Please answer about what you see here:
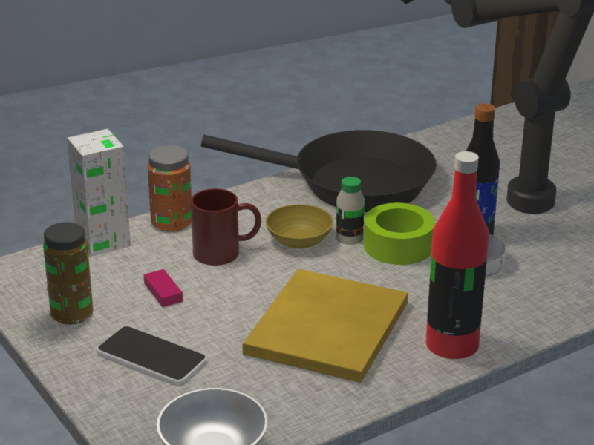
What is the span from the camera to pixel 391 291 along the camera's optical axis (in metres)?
1.978

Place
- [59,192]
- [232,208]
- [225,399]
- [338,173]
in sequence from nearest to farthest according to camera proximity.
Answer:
1. [225,399]
2. [232,208]
3. [338,173]
4. [59,192]

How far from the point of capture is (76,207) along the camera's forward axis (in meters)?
2.103

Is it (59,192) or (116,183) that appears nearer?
(116,183)

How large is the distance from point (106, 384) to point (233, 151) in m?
0.608

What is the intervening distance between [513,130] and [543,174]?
11.89 inches

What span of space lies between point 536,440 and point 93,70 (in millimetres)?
2329

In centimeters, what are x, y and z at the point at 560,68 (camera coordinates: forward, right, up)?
(207.5, 41.0, 24.0)

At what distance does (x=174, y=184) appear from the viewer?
2.113 meters

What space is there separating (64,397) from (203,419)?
19.9cm

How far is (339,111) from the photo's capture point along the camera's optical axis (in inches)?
176.29

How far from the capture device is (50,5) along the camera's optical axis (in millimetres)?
4498

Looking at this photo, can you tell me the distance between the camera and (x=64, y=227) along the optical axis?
1.895 metres

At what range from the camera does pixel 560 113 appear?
255.1 cm

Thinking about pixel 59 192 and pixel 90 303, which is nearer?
pixel 90 303

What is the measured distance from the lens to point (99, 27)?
4.613 metres

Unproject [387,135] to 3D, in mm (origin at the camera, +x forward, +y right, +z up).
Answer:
(2375, 161, 156)
